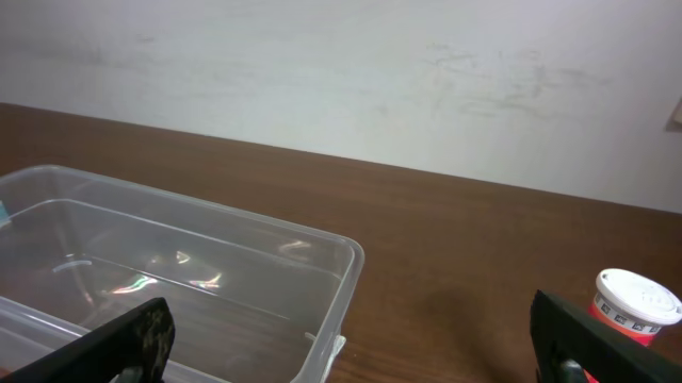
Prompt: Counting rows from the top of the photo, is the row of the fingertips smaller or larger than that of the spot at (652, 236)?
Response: larger

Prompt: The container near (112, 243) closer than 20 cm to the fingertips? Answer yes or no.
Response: no

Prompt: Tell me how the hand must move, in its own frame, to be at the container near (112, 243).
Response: 21.9 cm left, 11.3 cm down, 20.7 cm forward

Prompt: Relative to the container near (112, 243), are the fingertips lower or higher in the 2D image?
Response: lower

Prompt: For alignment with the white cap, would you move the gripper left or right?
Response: right

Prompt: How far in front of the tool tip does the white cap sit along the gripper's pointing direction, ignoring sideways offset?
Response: about 8.9 cm

